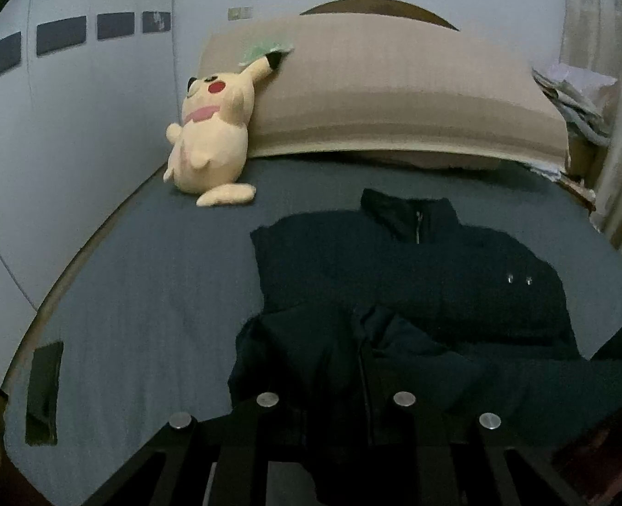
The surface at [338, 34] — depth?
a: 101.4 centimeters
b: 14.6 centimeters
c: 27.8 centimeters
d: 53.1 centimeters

d

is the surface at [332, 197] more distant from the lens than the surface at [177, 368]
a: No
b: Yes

b

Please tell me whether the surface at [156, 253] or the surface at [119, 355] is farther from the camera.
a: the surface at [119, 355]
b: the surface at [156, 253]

b

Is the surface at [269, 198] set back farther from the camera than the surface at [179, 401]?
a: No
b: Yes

b

